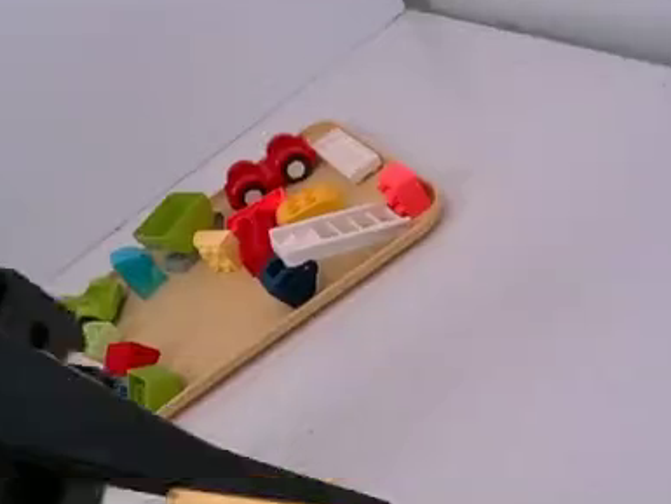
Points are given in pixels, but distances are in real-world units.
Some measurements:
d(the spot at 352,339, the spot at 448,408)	100 mm
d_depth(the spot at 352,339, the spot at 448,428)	91 mm
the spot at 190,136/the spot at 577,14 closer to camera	the spot at 577,14
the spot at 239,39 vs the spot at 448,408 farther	the spot at 239,39
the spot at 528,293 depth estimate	424 mm
